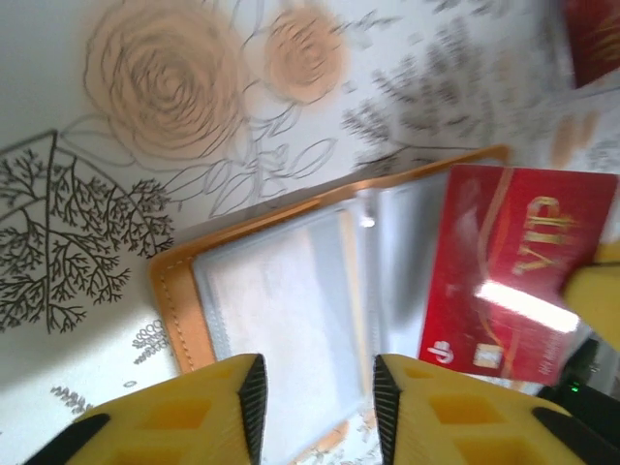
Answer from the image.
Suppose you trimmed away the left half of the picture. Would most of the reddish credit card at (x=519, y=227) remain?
yes

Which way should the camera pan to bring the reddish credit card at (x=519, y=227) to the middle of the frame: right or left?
right

